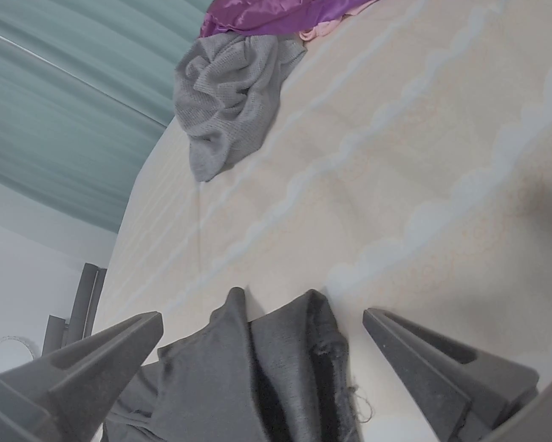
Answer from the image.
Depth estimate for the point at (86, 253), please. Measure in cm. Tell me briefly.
It's about 188.4 cm away.

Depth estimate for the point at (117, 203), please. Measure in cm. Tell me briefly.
It's about 198.7 cm away.

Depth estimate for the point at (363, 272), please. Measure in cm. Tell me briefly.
It's about 10.9 cm away.

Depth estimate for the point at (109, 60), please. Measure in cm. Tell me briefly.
It's about 97.3 cm away.

